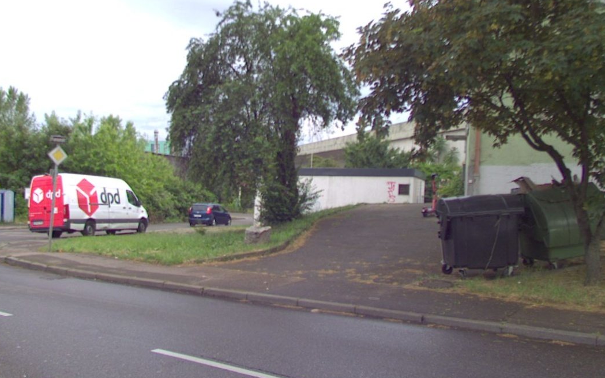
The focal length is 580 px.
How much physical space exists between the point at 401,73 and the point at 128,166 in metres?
34.0

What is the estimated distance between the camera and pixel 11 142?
35847mm

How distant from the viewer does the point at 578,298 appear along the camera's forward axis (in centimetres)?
882

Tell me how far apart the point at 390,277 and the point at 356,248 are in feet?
9.28

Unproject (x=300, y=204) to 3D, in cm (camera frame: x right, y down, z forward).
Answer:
(-11, 49, 1885)

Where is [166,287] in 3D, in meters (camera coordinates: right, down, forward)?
(-2.54, 1.78, 10.50)

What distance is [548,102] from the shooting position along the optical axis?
11871 millimetres

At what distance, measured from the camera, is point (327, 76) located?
53.4 ft

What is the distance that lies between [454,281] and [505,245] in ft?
3.48

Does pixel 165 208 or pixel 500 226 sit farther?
pixel 165 208

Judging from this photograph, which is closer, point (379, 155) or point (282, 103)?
point (282, 103)

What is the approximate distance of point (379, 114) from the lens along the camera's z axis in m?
8.89

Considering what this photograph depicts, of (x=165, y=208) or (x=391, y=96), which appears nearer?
(x=391, y=96)

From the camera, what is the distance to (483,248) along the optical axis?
10.3 metres

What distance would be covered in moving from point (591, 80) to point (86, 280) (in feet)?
31.5

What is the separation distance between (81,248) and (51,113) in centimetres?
3180

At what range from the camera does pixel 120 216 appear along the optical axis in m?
25.2

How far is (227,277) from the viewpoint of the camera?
11.2 metres

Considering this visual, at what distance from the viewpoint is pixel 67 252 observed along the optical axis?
15202 millimetres

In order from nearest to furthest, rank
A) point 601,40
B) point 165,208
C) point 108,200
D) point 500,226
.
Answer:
point 601,40 < point 500,226 < point 108,200 < point 165,208

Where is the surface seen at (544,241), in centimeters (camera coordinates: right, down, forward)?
(417, 89, 1064)

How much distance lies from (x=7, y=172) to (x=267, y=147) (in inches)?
1062

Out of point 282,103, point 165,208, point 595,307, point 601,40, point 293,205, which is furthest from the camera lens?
point 165,208
